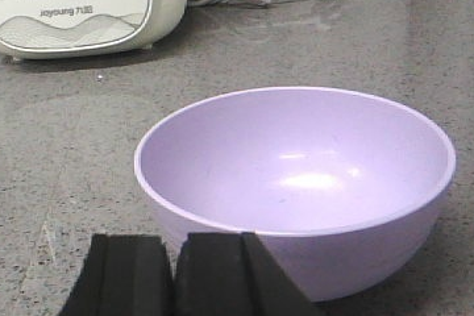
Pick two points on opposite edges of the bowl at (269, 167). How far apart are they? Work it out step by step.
True size ≈ 13.2 cm
Endpoints: (158, 123), (429, 231)
Apparent size = √((429 − 158)² + (231 − 123)²) = 292 px
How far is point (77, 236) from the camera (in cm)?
34.0
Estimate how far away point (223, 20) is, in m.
0.68
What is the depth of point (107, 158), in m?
0.42
